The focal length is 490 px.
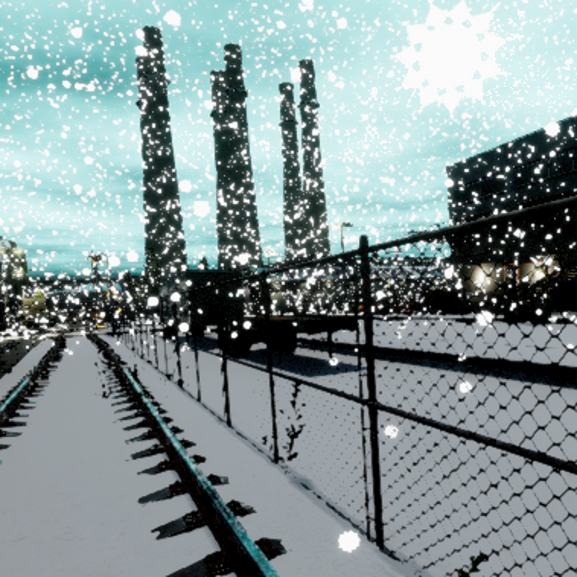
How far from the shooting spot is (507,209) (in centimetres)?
4247

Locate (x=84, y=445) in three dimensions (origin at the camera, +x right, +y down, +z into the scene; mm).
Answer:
(-2561, 2062, 6569)

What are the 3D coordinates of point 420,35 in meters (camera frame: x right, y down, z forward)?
(0.25, -0.45, 0.91)

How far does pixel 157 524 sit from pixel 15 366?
59.5 ft

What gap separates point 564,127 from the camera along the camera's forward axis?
122 ft

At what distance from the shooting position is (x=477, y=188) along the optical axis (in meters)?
46.5

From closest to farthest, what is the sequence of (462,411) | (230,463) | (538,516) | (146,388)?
(538,516)
(230,463)
(462,411)
(146,388)

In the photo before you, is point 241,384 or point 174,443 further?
point 241,384

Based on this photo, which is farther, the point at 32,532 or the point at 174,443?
the point at 174,443

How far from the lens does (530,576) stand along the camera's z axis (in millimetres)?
2655

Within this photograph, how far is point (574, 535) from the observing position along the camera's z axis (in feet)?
10.2

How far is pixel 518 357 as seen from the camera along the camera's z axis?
37.0ft

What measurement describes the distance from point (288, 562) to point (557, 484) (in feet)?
9.60

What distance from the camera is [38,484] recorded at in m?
5.13

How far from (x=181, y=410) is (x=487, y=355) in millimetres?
7908

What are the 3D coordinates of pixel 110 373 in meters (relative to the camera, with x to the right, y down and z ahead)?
(-4.78, 2.46, 14.19)

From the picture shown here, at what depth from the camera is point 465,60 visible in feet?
2.88

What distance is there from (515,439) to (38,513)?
5692 mm

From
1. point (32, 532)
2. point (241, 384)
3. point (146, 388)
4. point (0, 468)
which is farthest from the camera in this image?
point (241, 384)

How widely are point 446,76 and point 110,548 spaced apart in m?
3.81

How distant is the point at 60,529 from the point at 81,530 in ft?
0.65

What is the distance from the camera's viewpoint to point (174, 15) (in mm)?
5667

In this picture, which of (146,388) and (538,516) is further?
(146,388)
